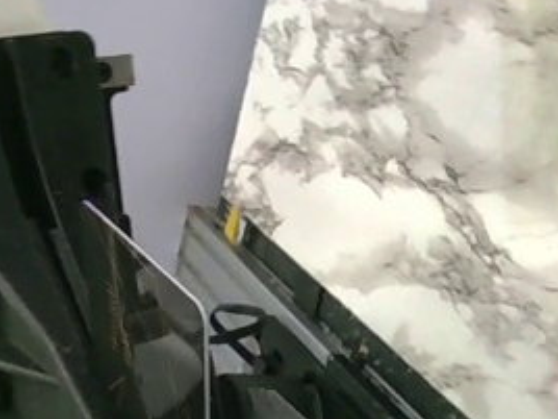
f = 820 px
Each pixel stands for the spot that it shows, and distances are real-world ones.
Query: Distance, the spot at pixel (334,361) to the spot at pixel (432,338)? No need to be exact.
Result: 10 cm.
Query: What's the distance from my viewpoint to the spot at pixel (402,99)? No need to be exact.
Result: 48 cm.
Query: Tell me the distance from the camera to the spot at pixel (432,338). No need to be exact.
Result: 43 cm.
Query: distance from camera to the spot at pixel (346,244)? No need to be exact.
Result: 52 cm.
